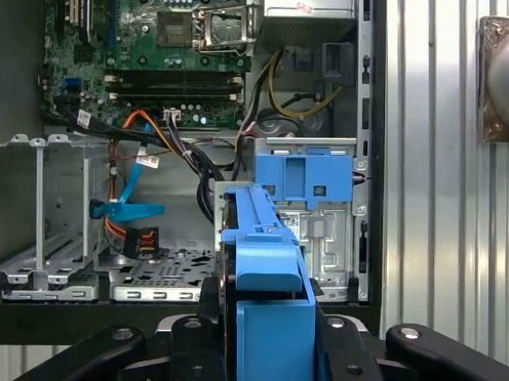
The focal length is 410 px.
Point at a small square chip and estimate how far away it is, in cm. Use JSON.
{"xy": [174, 25], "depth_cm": 48.9}
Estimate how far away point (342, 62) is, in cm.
35.4
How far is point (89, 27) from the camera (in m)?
0.419
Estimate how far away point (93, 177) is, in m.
0.384
